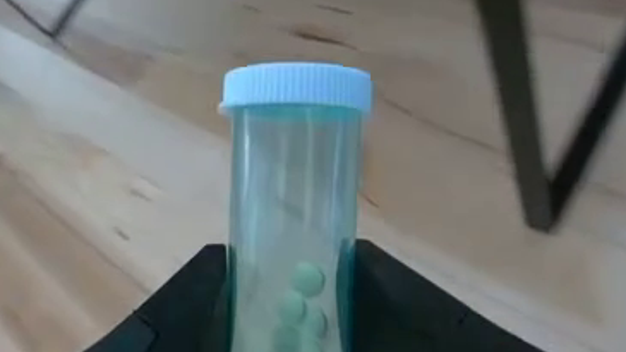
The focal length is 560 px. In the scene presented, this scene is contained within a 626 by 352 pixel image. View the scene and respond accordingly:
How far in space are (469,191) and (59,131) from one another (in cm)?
29.1

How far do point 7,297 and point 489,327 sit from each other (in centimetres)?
35.0

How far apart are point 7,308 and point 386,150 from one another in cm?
25.9

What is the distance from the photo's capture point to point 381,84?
0.303 metres

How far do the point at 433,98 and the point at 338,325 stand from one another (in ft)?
0.690

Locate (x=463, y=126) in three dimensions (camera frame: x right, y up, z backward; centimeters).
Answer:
(7.0, 2.4, -27.6)

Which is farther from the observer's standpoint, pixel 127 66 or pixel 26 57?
pixel 26 57

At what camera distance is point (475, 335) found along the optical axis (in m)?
0.072

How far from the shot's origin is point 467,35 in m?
0.297

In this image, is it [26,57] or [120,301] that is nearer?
[120,301]

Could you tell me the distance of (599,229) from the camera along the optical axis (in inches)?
9.29

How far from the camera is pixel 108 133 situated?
0.368 meters

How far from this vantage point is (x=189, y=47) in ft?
1.227

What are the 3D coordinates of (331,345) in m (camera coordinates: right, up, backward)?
(0.003, -0.029, -0.095)

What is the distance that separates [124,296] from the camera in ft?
1.000

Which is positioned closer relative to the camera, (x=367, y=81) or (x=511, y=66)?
(x=367, y=81)

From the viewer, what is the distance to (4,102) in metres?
0.435

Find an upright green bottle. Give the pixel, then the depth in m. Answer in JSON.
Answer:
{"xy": [295, 248], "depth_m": 0.094}
